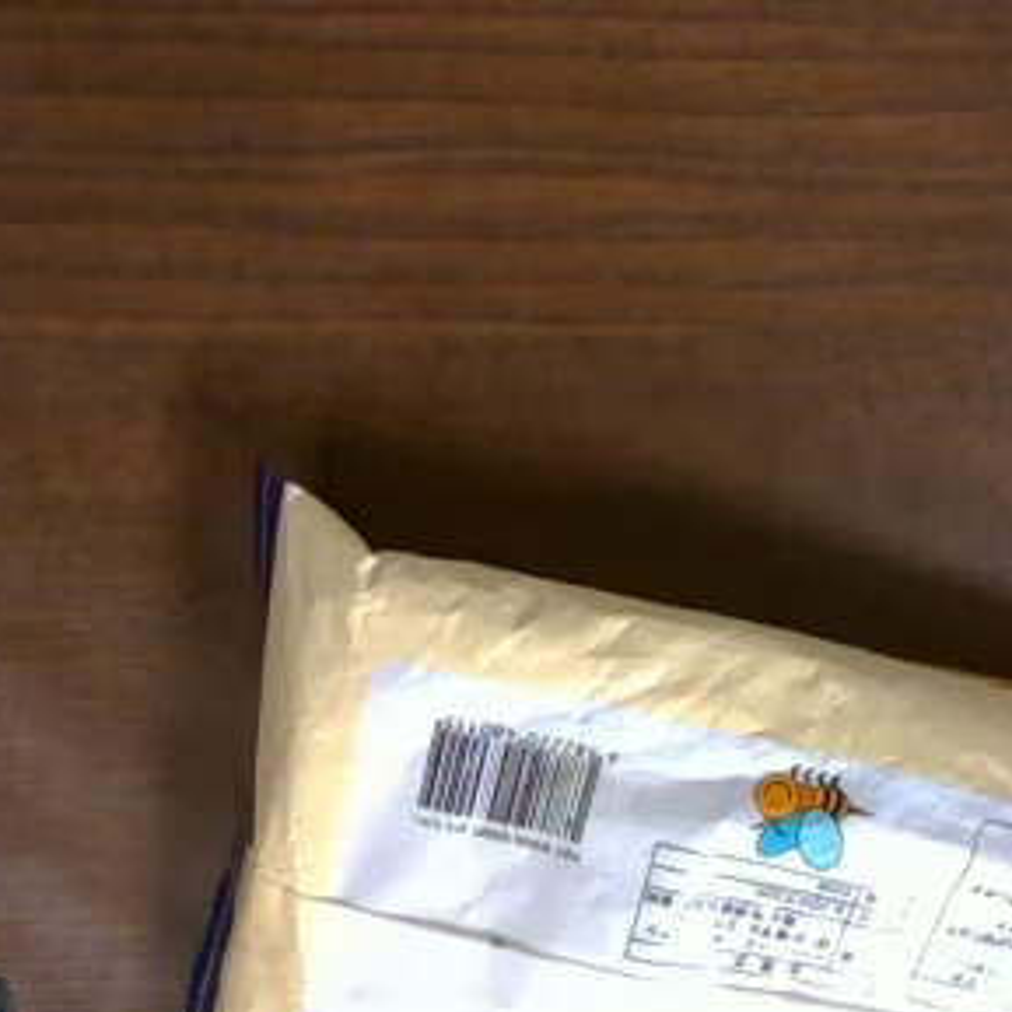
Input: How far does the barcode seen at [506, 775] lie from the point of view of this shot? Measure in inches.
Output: 6.5 in.
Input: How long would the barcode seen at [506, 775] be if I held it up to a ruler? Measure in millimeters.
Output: 24 mm.
